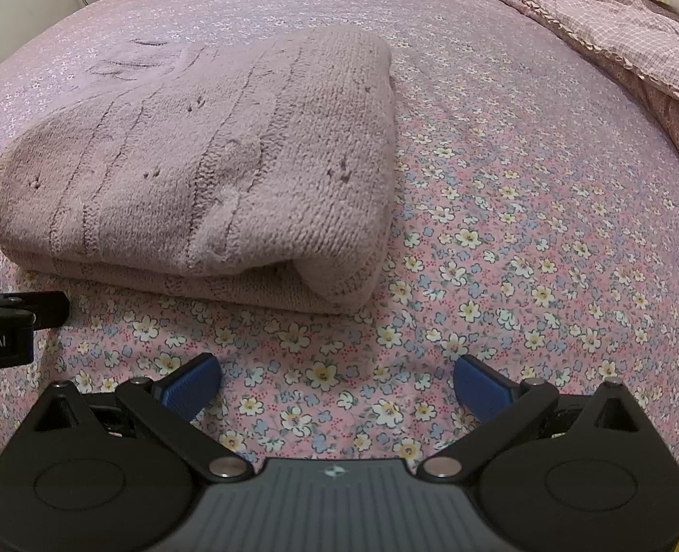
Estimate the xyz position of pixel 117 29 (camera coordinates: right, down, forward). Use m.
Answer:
(-0.457, -0.508, 0.518)

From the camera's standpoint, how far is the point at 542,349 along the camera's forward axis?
178 mm

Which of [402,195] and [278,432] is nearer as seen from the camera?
[278,432]

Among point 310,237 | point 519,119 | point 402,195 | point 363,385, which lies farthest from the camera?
point 519,119

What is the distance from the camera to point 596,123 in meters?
0.31

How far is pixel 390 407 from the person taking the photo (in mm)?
163

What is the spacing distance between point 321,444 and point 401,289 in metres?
0.09

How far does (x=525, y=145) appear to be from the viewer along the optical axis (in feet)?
0.88

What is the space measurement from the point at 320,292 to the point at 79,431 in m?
0.12

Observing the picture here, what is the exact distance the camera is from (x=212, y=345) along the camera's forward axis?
17.5 cm

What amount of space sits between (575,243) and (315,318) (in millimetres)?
184

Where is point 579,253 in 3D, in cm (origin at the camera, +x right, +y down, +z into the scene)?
(16.4, -1.6, 21.1)

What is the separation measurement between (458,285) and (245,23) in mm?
497

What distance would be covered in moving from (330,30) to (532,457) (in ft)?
0.90

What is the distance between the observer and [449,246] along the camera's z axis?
0.681 feet

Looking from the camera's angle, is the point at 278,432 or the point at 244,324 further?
the point at 244,324

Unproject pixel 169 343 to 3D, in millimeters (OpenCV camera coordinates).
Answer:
(-88, 35, 173)

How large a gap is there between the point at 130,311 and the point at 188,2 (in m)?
0.77

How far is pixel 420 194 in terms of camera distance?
22.7 cm

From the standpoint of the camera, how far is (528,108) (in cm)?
30.6

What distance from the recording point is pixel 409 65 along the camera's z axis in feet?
1.09

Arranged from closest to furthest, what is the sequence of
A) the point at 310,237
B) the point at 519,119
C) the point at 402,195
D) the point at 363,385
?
the point at 310,237 → the point at 363,385 → the point at 402,195 → the point at 519,119

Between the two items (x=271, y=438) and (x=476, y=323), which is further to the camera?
(x=476, y=323)
